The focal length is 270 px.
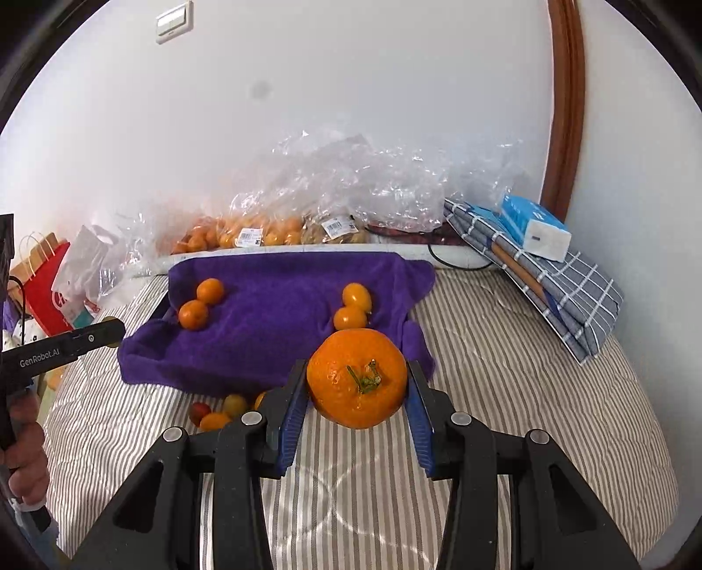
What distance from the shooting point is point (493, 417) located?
8.56 inches

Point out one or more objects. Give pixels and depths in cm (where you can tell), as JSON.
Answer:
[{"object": "striped quilt", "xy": [504, 372], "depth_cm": 25.4}, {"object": "folded checked cloth", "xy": [565, 284]}, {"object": "large orange tangerine", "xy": [357, 379], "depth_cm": 9.5}, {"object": "blue-white tissue pack", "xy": [535, 225], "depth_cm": 33.5}]

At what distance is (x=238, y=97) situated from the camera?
1.197 ft

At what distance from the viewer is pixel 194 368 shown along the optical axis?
22.8 centimetres

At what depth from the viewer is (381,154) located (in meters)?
0.417

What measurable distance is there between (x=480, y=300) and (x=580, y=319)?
145 millimetres

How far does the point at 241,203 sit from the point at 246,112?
0.185 metres

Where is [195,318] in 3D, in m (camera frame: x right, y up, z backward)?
(-0.202, -0.026, -0.298)

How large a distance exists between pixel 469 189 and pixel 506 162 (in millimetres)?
119

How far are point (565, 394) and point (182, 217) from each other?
64.6 centimetres

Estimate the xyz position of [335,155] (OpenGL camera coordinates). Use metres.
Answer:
(-0.037, 0.262, -0.445)

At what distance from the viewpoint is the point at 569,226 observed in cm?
46.3

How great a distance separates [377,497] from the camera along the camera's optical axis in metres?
0.173

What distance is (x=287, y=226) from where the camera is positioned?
0.447 meters

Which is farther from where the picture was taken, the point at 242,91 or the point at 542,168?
the point at 542,168

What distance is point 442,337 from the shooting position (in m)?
0.299

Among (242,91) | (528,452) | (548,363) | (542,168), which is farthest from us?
(542,168)

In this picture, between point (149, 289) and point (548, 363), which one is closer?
point (548, 363)
